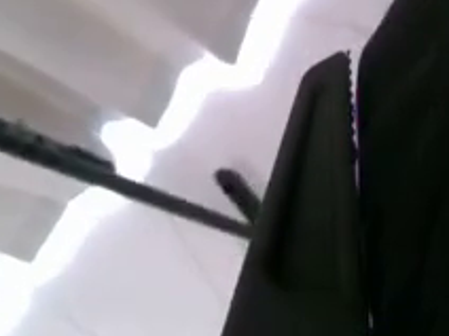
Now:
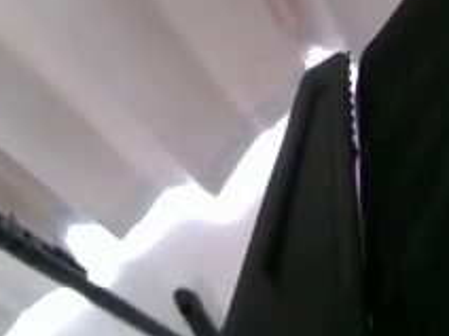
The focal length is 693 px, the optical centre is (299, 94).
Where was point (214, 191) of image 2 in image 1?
[231, 59]
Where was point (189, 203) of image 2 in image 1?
[210, 77]
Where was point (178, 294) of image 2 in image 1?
[220, 175]
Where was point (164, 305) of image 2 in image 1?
[206, 188]
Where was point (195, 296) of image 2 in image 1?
[237, 175]
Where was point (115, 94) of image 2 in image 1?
out of view
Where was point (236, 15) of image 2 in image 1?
out of view
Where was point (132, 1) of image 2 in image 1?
out of view
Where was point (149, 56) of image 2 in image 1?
out of view
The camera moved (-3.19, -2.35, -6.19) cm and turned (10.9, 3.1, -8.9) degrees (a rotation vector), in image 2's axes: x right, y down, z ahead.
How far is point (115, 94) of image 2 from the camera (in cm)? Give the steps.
In image 1: out of view, so can't triangulate
Depth ≈ 121.1 cm
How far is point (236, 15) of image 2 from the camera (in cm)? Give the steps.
In image 1: out of view, so can't triangulate
Depth ≈ 125.2 cm
